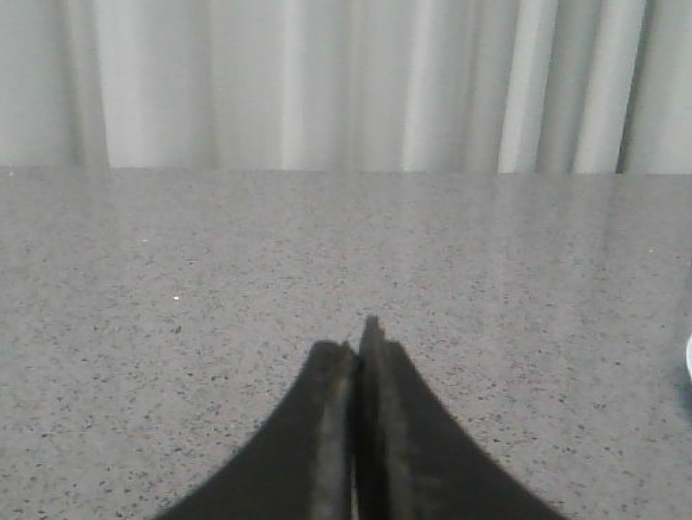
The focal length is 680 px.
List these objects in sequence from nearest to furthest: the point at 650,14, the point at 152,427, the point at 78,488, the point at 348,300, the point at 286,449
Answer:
the point at 286,449, the point at 78,488, the point at 152,427, the point at 348,300, the point at 650,14

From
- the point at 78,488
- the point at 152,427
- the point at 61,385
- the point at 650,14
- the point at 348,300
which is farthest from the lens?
the point at 650,14

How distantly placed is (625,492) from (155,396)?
241 millimetres

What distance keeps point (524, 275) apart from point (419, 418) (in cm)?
44.2

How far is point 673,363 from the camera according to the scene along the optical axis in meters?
0.414

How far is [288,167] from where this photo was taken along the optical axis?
0.727m

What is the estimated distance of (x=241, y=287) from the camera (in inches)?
19.15

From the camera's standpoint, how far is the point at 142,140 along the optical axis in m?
0.699

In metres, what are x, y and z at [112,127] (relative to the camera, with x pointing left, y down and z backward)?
(0.238, -0.135, -0.699)

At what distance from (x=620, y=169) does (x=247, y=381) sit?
0.555 meters

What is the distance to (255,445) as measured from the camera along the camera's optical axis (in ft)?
0.276

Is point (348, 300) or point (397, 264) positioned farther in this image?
point (397, 264)

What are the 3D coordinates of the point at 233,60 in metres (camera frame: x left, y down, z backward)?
(0.113, -0.200, -0.683)

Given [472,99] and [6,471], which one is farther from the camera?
[472,99]

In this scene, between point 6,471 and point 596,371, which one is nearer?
point 6,471

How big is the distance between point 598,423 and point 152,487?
22.6 cm

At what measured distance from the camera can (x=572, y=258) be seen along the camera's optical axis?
1.789 ft

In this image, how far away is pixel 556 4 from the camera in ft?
2.209

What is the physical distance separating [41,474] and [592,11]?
641mm

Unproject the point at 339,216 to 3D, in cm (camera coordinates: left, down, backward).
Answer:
(0.6, -3.9, -61.1)

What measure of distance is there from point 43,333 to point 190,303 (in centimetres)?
9.0

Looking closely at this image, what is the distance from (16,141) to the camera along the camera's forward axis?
0.696 meters

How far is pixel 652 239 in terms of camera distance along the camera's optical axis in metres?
0.584
